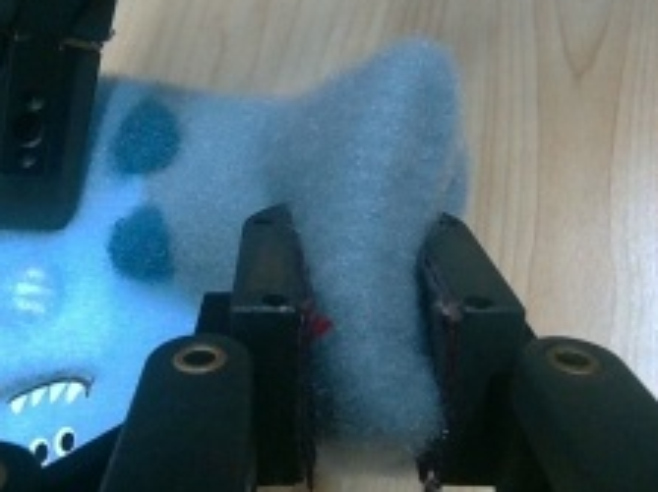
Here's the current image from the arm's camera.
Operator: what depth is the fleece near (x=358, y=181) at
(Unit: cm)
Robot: about 9.0 cm
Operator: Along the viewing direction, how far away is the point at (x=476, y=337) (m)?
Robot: about 0.075 m
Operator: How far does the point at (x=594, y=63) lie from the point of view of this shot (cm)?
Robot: about 20.6 cm
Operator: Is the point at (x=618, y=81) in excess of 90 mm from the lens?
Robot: yes
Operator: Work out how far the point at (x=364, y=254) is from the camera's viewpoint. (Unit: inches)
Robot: about 3.4 in
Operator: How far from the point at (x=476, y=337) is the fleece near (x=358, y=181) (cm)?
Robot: about 2.8 cm
